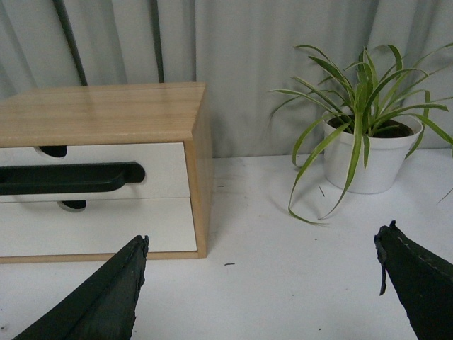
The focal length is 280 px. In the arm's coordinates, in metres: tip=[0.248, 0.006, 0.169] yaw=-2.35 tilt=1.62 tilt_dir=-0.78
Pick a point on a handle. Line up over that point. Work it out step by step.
Handle: at (96, 177)
Where the gripper would land: below the picture
Offset right in the picture ≈ -0.166 m
Offset up in the picture ≈ 0.215 m
Picture right, in the arm's axes = (cos(yaw), sin(yaw)) = (cos(-2.35), sin(-2.35)) = (-0.703, -0.711)
Picture up, in the arm's axes = (-sin(yaw), cos(yaw)) = (0.711, -0.703)
Move = offset right · picture right + offset up · picture up = -0.166 · (-0.703, -0.711) + 0.215 · (0.711, -0.703) = (0.270, -0.033) m
Goal = tip + move = (0.248, 0.006) + (0.270, -0.033) = (0.518, -0.027) m
Length of the move = √(0.270² + (-0.033)²) = 0.272 m
Lined up before moving (within 0.02 m)? 0.272 ≥ 0.02, so no
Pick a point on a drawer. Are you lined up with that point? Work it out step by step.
Drawer: at (44, 229)
Where the gripper would land: below the picture
Offset right in the picture ≈ -0.281 m
Offset up in the picture ≈ 0.244 m
Picture right, in the arm's axes = (cos(yaw), sin(yaw)) = (cos(-2.35), sin(-2.35)) = (-0.703, -0.711)
Picture up, in the arm's axes = (-sin(yaw), cos(yaw)) = (0.711, -0.703)
Move = offset right · picture right + offset up · picture up = -0.281 · (-0.703, -0.711) + 0.244 · (0.711, -0.703) = (0.371, 0.028) m
Goal = tip + move = (0.248, 0.006) + (0.371, 0.028) = (0.619, 0.034) m
Length of the move = √(0.371² + 0.028²) = 0.372 m
Lined up (within 0.02 m)? 0.372 ≥ 0.02, so no
